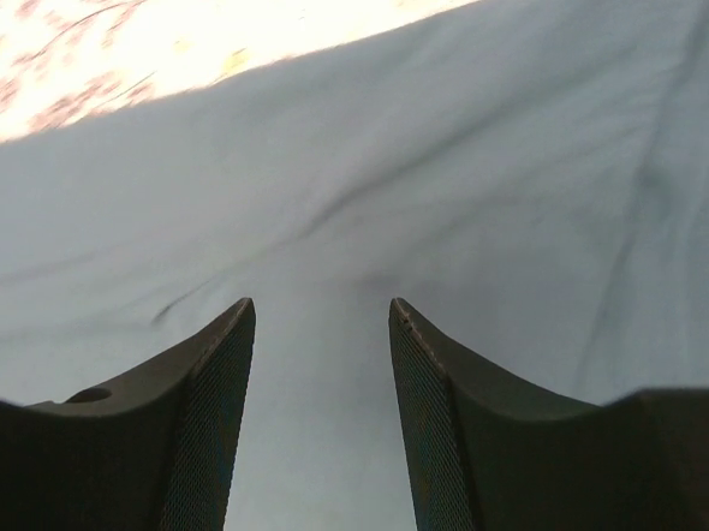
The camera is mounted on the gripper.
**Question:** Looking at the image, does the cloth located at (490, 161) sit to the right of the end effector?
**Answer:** Yes.

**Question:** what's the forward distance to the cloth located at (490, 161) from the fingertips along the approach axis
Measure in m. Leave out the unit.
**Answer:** 0.085

